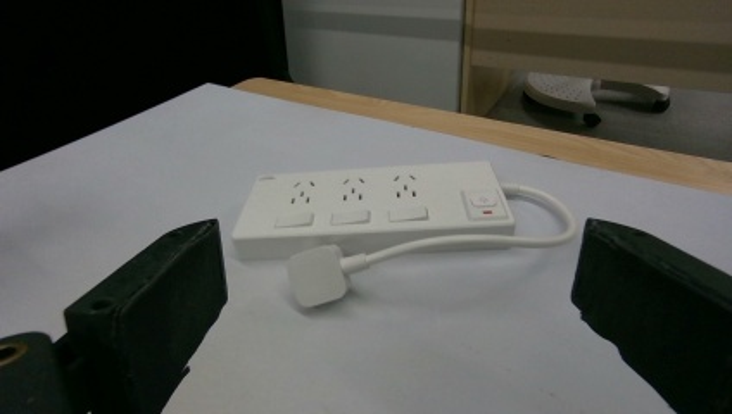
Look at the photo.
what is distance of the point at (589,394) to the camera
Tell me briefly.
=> Its depth is about 0.19 m.
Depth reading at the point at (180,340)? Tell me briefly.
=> That's 0.07 m.
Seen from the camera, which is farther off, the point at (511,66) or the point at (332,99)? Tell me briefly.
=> That would be the point at (511,66).
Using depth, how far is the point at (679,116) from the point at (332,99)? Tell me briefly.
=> Around 1.73 m.
